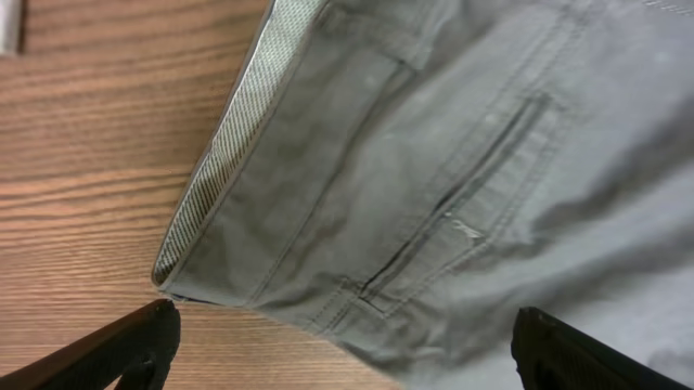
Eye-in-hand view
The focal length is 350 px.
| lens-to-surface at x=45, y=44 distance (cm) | 15.7 |
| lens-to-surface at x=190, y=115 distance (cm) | 16.5 |
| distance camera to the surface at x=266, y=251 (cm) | 17.2 |
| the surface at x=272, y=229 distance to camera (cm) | 17.1 |
